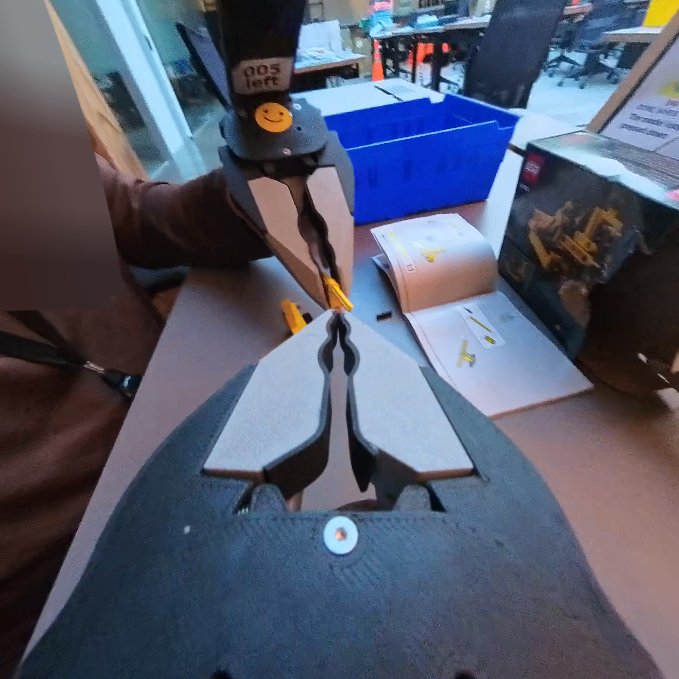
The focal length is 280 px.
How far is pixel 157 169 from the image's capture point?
3.576 meters

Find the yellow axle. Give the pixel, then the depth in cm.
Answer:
(337, 294), 18.4 cm

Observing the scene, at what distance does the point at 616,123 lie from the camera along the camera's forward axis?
9.89 inches

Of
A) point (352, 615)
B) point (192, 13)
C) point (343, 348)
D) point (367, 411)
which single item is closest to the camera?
point (352, 615)

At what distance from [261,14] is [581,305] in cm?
25.9

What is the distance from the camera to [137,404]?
0.824 feet

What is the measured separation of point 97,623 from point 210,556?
0.050 ft

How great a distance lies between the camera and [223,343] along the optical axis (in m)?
0.290

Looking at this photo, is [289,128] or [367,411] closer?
[367,411]

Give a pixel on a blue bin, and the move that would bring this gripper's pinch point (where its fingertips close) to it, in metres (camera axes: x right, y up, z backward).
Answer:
(422, 154), offset (0.105, 0.219, -0.205)

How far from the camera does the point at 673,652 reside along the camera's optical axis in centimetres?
12.6

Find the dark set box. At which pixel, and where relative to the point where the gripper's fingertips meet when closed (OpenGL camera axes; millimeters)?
[587, 257], offset (174, 44, -47)

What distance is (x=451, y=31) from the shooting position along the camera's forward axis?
122.73 inches

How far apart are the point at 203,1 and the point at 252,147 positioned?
7096 mm

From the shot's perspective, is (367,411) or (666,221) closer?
(367,411)

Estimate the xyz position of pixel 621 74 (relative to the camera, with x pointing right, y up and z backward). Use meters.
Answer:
(3.604, 3.387, -3.641)

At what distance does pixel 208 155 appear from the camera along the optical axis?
3.805 meters

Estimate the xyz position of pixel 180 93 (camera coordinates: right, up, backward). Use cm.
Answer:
(-265.5, 411.7, -476.8)

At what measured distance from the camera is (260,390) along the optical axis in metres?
0.086

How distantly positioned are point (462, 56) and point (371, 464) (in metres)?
5.488
